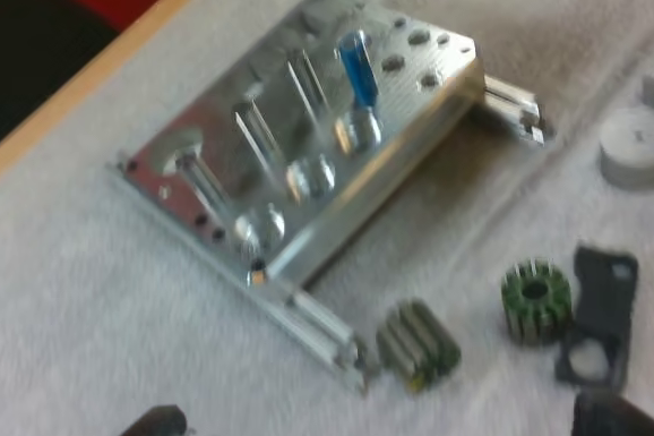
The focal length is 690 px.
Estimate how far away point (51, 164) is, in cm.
67.5
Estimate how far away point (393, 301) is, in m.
0.482
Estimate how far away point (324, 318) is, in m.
0.462
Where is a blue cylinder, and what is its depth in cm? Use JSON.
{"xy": [352, 45], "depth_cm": 48.6}
